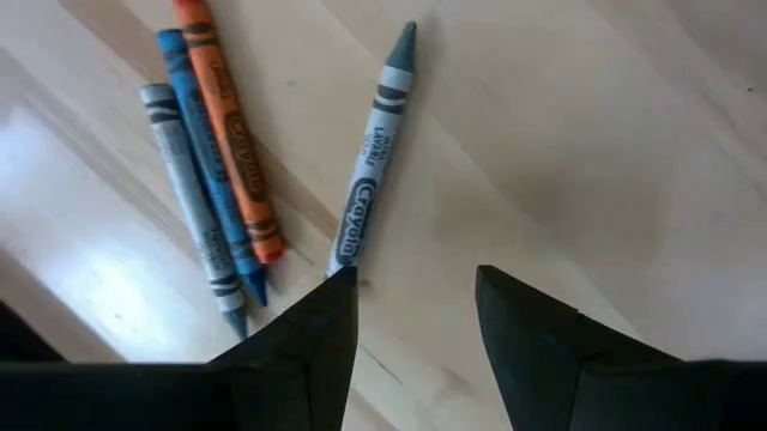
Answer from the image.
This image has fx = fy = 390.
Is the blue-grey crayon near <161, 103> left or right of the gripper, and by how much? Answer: Left: 8.1cm.
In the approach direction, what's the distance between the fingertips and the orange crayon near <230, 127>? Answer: 2.4cm.
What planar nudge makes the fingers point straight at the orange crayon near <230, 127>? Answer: Left: 5.8cm, then up: 4.1cm.
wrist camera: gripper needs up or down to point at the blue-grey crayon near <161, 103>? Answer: Up.
